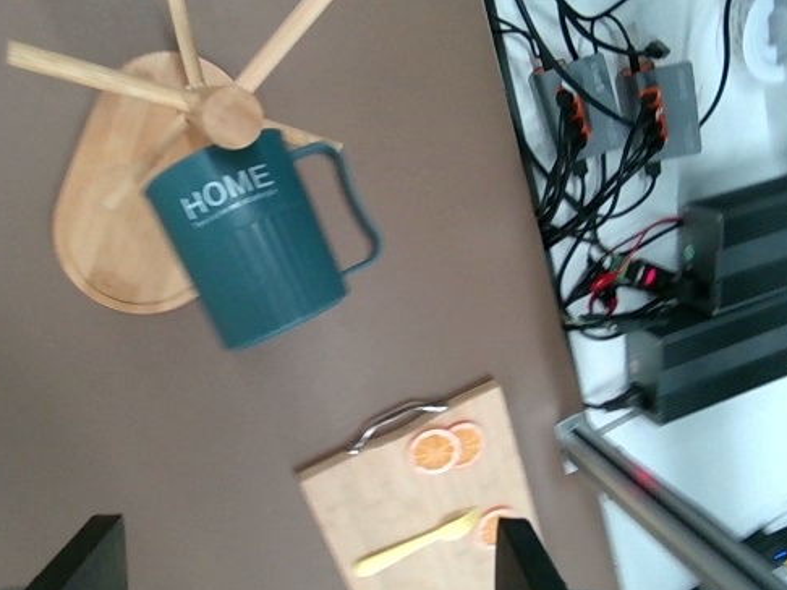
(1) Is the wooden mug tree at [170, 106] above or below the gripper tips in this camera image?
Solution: Above
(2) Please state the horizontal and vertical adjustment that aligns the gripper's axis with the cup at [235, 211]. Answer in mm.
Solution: 45 mm to the left; 100 mm up
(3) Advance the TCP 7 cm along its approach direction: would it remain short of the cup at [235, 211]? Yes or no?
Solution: Yes
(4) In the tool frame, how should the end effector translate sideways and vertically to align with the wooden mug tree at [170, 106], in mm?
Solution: 71 mm to the left; 146 mm up
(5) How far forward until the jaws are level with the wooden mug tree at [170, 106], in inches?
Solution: 5.2 in
